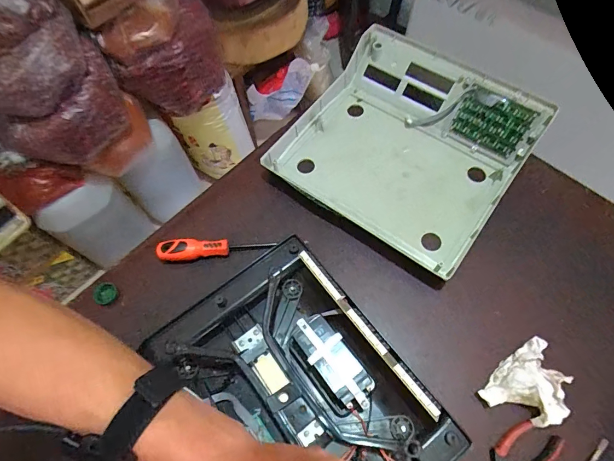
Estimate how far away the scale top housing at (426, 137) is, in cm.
63.0
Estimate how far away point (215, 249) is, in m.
0.564
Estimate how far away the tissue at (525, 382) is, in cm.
47.2
